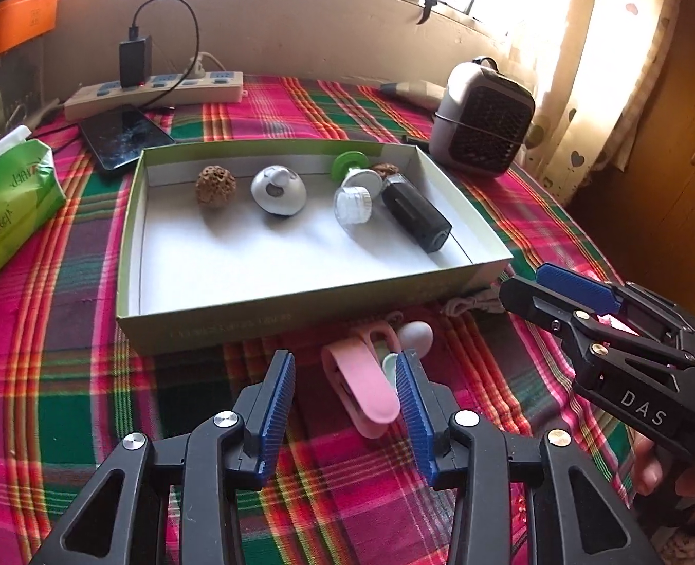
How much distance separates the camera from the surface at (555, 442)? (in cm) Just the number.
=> 6.2
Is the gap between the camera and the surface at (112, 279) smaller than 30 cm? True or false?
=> true
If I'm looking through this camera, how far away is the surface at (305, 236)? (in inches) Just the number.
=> 8.3
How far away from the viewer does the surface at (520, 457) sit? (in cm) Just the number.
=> 6.5
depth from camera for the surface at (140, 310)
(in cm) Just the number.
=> 14.3
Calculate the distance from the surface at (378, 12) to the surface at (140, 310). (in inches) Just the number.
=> 23.7
